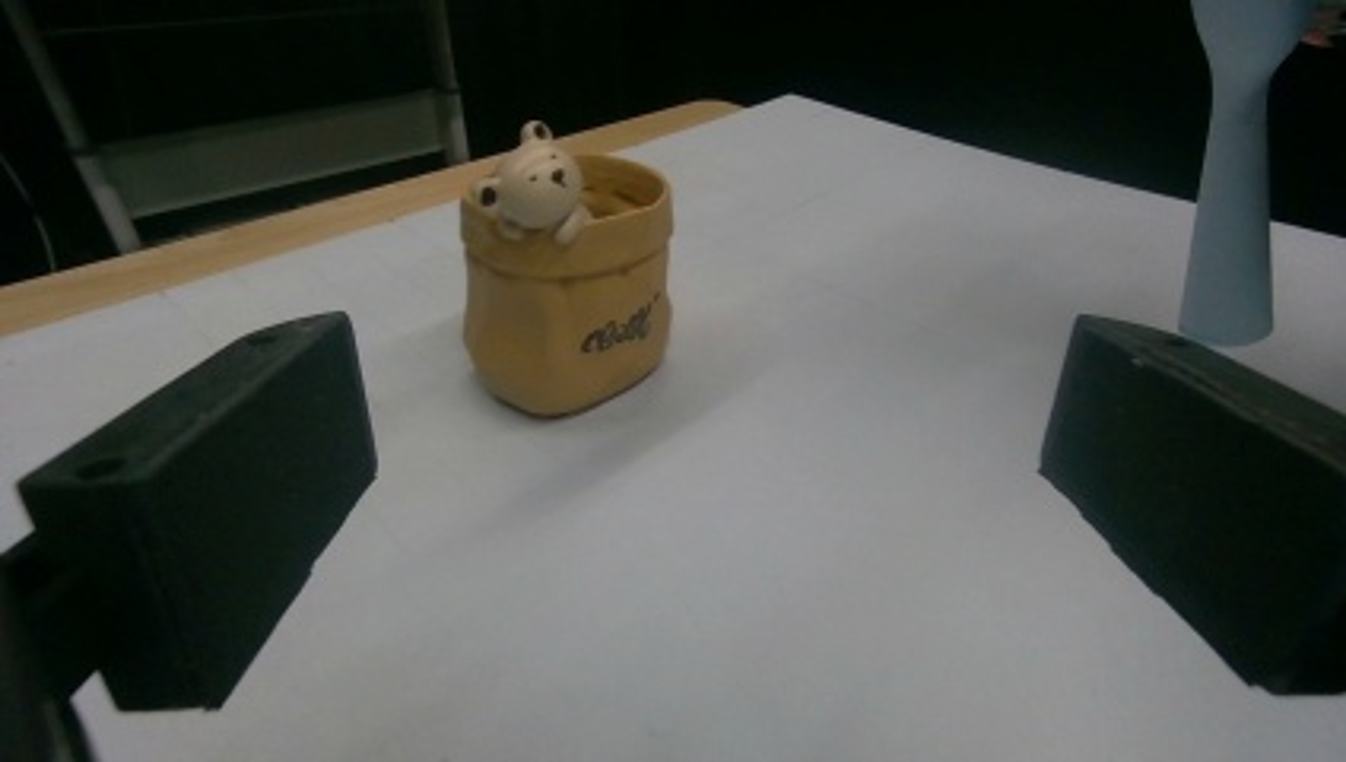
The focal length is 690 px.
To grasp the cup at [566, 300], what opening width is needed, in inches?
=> 2.9 in
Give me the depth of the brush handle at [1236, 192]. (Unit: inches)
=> 9.5 in
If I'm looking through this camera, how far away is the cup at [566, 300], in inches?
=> 9.3 in
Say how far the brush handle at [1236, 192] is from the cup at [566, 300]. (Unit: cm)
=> 23.9 cm
